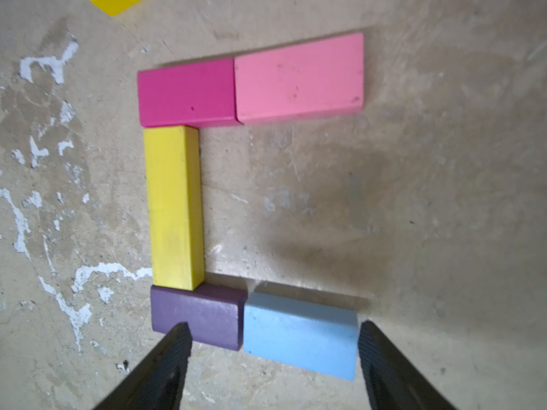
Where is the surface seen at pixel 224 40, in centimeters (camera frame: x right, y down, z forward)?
(-2.8, -8.6, 13.0)

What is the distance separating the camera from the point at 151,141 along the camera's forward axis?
0.435ft

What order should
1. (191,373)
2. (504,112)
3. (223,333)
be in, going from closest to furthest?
(504,112)
(223,333)
(191,373)

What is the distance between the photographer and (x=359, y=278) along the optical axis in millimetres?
126

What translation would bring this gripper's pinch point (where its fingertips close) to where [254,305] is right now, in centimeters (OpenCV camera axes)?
(-1.0, 0.2, 3.4)

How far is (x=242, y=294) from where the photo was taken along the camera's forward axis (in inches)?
5.46

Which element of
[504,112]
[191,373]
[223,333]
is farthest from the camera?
[191,373]

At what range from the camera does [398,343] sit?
0.124 meters

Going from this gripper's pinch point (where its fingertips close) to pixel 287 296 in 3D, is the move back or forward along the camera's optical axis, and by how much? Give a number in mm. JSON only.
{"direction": "forward", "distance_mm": 42}

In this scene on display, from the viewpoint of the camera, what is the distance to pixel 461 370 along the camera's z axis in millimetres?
118

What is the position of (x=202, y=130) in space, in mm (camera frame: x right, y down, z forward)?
(-43, -42, 139)

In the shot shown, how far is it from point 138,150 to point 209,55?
7.4 centimetres

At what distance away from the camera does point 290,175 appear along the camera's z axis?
128mm

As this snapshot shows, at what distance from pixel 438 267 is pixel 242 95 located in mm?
126

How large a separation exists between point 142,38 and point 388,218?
0.578ft

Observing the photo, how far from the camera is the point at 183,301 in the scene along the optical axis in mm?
139

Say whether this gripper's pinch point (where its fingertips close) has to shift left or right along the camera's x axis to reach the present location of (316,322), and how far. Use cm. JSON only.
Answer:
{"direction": "right", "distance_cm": 2.2}

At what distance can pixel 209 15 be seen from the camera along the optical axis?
13.0 centimetres

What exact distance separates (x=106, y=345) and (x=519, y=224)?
10.75 inches

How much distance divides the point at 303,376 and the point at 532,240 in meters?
0.133

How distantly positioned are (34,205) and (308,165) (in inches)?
8.76

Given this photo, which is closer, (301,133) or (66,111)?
(301,133)

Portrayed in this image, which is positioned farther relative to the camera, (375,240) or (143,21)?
(143,21)

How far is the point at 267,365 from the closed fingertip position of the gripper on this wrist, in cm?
6.8

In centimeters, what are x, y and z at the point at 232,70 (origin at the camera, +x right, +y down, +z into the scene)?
(-2.0, -6.2, 11.4)

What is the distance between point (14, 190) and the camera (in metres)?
0.190

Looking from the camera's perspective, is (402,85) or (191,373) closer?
(402,85)
